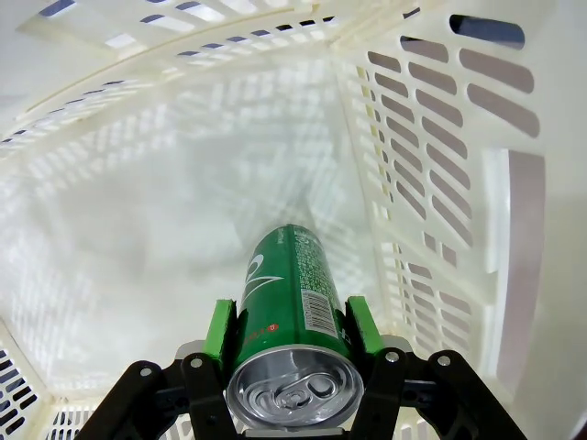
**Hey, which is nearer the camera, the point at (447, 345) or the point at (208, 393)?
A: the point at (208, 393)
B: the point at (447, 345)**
A

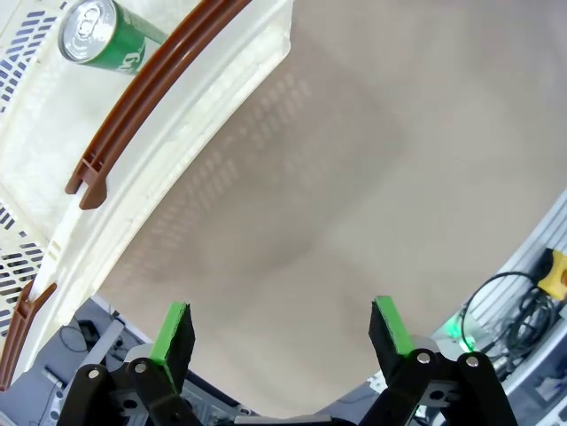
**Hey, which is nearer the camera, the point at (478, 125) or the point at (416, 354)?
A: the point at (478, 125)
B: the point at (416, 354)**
B

